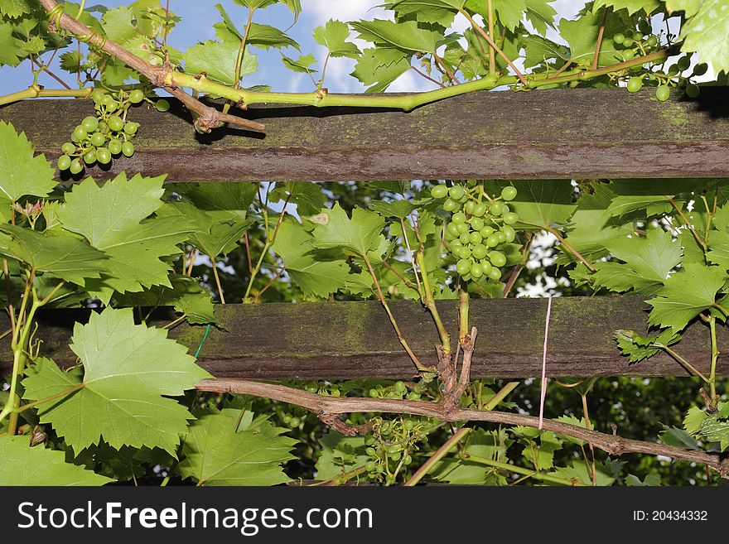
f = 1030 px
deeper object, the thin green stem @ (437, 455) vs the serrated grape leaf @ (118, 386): the thin green stem
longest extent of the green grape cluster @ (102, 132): 95mm
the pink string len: 124mm
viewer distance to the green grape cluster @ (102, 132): 906mm
